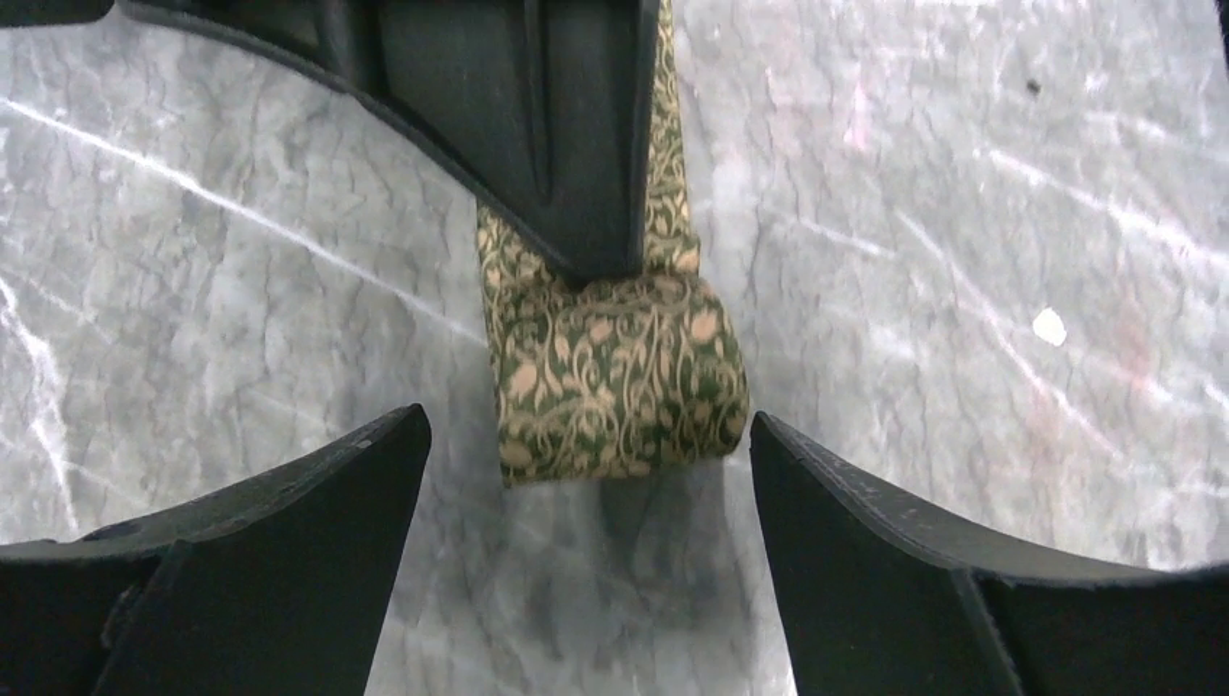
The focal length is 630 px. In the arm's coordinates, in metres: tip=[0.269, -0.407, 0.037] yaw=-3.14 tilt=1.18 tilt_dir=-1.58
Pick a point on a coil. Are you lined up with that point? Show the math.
Coil: at (616, 384)
Going straight down, the gripper lands at: (587, 425)
Offset right in the image ≈ 0.006 m
Offset up in the image ≈ 0.004 m
Image right, in the arm's axes = (cos(yaw), sin(yaw)) = (cos(-3.14), sin(-3.14)) = (-1.000, -0.002)
Image up, in the arm's axes = (-sin(yaw), cos(yaw)) = (0.002, -1.000)
Move = offset right × image right + offset up × image up = 0.006 × (-1.000, -0.002) + 0.004 × (0.002, -1.000) = (-0.006, -0.004) m
New position = tip + move = (0.269, -0.407) + (-0.006, -0.004) = (0.263, -0.411) m
Distance to move = √((-0.006)² + (-0.004)²) = 0.007 m
Lined up (within 0.02 m)? 0.007 < 0.02, so yes
